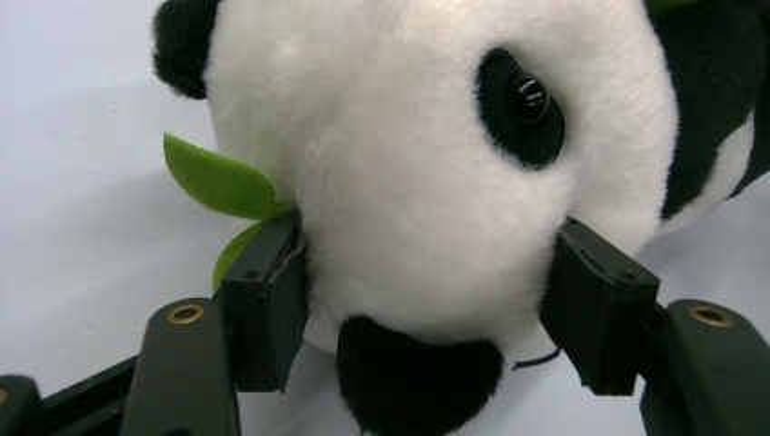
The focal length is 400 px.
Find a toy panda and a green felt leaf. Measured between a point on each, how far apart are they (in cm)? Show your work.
Toy panda: at (447, 122), depth ≈ 8.7 cm
Green felt leaf: at (226, 186), depth ≈ 8.3 cm
Difference in the image plane ≈ 5.0 cm
Depth difference = 8.7 − 8.3 = 0.4 cm
Straight-line distance = √(difference in the image plane² + depth difference²) = √(5.0² + 0.4²) = 5.0 cm
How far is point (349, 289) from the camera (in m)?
0.103
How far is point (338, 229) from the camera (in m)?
0.093
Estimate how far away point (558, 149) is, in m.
0.098
